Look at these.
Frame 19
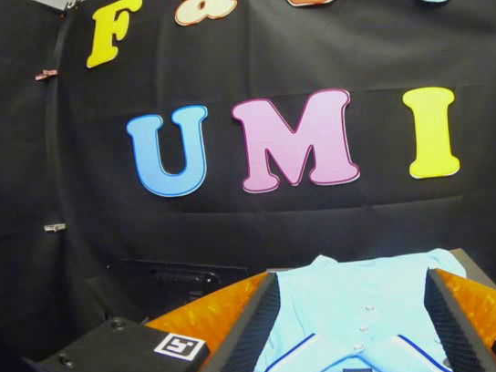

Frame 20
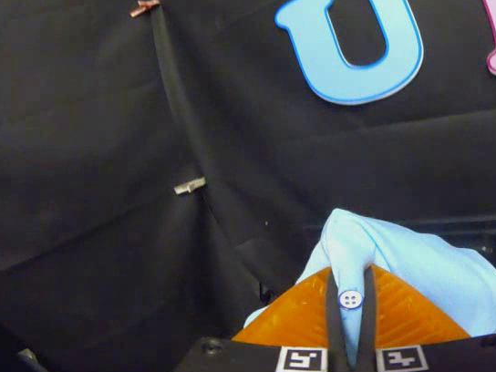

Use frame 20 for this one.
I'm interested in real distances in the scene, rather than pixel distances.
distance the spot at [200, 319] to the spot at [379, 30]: 1.173m
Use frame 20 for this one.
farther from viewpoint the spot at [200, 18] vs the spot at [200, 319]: The spot at [200, 319]
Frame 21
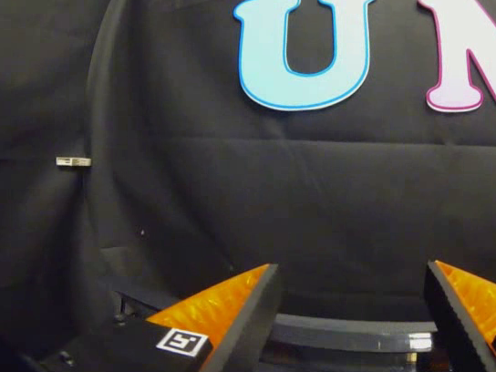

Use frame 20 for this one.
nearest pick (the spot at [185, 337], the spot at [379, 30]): The spot at [379, 30]
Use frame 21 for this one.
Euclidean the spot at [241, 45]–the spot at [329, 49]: 0.210m
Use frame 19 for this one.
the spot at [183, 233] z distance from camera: 1.040m
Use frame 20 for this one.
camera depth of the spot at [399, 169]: 0.613m
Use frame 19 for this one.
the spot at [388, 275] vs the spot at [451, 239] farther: The spot at [451, 239]
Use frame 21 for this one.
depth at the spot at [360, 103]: 0.531m
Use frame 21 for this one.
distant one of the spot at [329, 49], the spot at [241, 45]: The spot at [241, 45]
